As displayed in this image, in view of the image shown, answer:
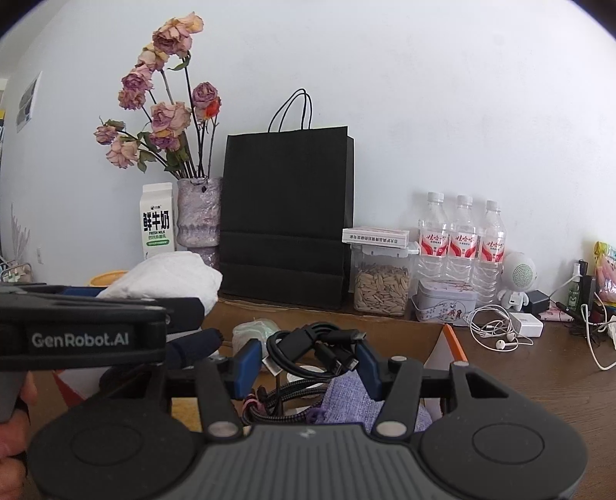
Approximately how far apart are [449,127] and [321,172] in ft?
0.99

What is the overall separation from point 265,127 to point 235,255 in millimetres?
305

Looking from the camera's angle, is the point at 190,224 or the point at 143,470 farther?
the point at 190,224

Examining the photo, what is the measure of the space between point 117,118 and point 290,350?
102.3 centimetres

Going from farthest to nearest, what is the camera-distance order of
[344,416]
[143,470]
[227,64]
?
[227,64] > [344,416] > [143,470]

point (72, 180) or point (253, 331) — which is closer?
point (253, 331)

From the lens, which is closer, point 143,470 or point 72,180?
point 143,470

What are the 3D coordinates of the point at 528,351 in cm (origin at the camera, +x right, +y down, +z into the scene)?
(35.2, 11.8, 34.7)

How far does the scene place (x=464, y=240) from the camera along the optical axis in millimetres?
494

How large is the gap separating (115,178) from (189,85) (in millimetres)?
410

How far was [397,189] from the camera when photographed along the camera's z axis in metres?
0.55

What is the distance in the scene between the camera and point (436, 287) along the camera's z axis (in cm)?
46.3

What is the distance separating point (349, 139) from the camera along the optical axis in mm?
460

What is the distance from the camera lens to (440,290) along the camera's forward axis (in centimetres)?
45.0

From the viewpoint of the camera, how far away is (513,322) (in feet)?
1.37

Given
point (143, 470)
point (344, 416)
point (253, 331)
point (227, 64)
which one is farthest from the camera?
point (227, 64)

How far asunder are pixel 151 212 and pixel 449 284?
60.8 cm

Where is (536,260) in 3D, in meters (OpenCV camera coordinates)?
(0.515, -0.038, 0.495)

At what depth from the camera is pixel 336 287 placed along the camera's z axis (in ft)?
1.69

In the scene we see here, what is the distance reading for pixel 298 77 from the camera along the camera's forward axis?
53.9cm

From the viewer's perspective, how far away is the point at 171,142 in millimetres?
462

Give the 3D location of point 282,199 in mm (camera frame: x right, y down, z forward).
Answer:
(-48, -145, 512)

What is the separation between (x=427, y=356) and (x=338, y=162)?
1.112 ft
